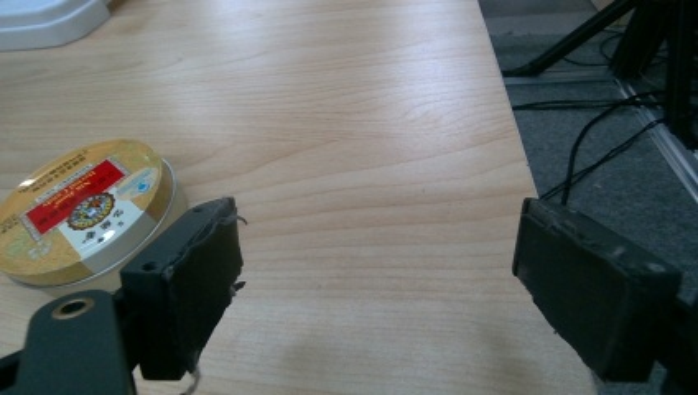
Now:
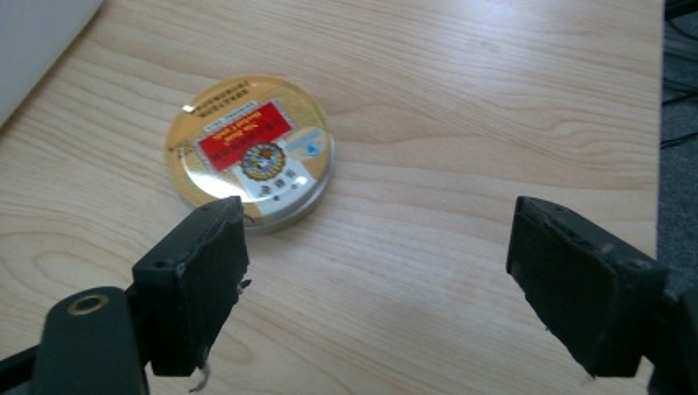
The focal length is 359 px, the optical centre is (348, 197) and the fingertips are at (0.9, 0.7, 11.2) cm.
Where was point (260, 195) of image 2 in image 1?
[84, 241]
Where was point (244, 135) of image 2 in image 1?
[75, 194]
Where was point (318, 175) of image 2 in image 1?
[146, 206]
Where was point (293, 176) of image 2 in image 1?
[121, 215]
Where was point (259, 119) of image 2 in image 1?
[92, 177]
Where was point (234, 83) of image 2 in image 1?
[74, 154]
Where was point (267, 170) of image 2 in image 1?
[94, 217]
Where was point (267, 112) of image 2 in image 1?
[102, 169]
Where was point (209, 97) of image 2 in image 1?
[46, 173]
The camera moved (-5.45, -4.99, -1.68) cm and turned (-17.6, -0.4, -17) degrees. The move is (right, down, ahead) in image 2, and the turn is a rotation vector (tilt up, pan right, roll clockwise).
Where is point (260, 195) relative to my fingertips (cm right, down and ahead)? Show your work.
Same point in image 1: (84, 241)
Lens distortion: small
With the camera's turn undone = (84, 241) rotated by (17.6, 0.4, 17) degrees = (92, 49)
Disparity in x = 92 - 260 = -168 px
Pixels from centre = 92 - 348 = -256 px
Depth = (focal length * move right - pixels from centre * move ahead) / disparity = (359 * (-5.45) - (-256) * (-1.68)) / (-168) = (-1956.55 - 430.08) / (-168) = -2386.63 / (-168) = 14.2 cm
Right of the camera = (x - centre x) * depth / focal length = (260 - 348) * 14.2 / 359 = -3.5 cm
Down from the camera = (y - centre y) * depth / focal length = (195 - 197) * 14.2 / 359 = -0.1 cm
Offset = (right, down, depth) - fingertips = (-3.5, -0.1, 14.2) - (0.9, 0.7, 11.2) = (-4.4, -0.8, 3.0) cm
Is that point where the fingertips would close? no
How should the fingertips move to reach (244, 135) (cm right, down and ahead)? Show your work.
Same point in image 1: (75, 194)
Lens distortion: small
With the camera's turn undone = (75, 194) rotated by (17.6, 0.4, 17) degrees = (86, -7)
Disparity in x = 86 - 244 = -158 px
Pixels from centre = 86 - 348 = -262 px
Depth = (focal length * move right - pixels from centre * move ahead) / disparity = (359 * (-5.45) - (-262) * (-1.68)) / (-158) = (-1956.55 - 440.16) / (-158) = -2396.71 / (-158) = 15.2 cm
Right of the camera = (x - centre x) * depth / focal length = (244 - 348) * 15.2 / 359 = -4.4 cm
Down from the camera = (y - centre y) * depth / focal length = (135 - 197) * 15.2 / 359 = -2.6 cm
Offset = (right, down, depth) - fingertips = (-4.4, -2.6, 15.2) - (0.9, 0.7, 11.2) = (-5.3, -3.3, 4.0) cm
Is that point where the fingertips would close? no
